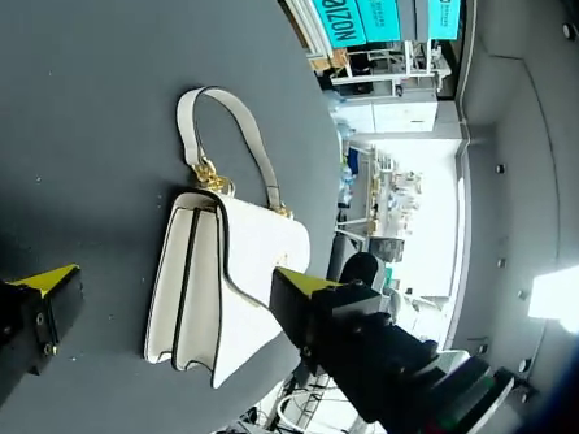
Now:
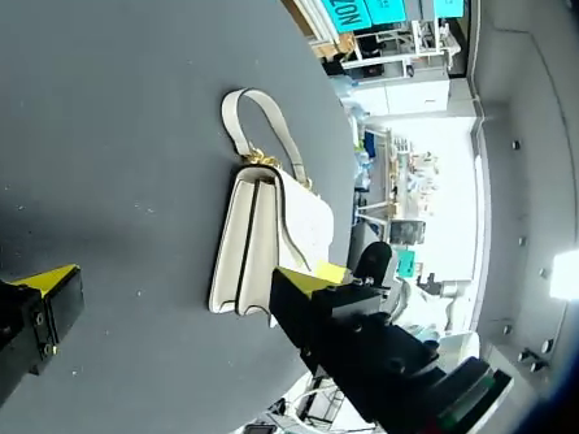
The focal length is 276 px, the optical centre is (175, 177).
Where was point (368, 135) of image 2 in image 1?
[352, 152]
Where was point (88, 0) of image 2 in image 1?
out of view
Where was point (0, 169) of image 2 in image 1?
[13, 137]
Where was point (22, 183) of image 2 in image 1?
[34, 154]
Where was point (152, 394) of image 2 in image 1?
[142, 387]
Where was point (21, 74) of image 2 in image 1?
[43, 46]
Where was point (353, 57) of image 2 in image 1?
[344, 74]
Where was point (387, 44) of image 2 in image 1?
[378, 63]
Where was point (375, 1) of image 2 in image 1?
[372, 20]
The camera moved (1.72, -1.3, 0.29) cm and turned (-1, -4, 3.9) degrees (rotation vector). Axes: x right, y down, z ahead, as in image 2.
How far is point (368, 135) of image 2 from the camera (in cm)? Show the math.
Same point in image 1: (352, 152)
Lens distortion: too large to triangulate
Depth by eye ≈ 384.0 cm
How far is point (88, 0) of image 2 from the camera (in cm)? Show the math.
Same point in image 1: out of view, so can't triangulate
Depth by eye ≈ 15.5 cm
